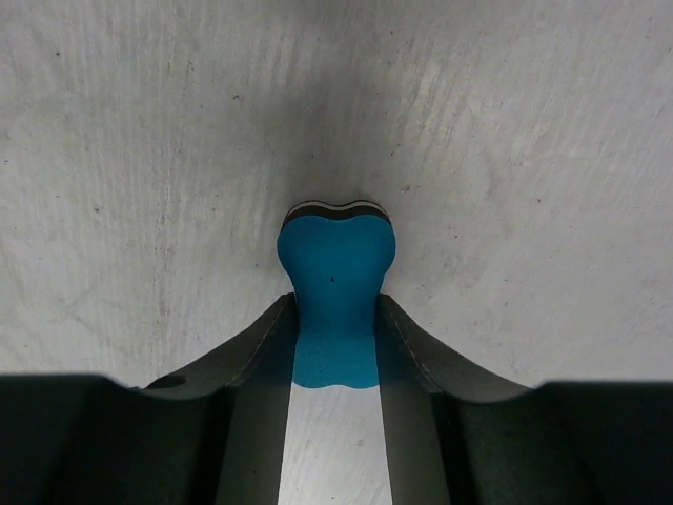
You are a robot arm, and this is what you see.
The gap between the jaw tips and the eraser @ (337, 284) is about 1 centimetre.
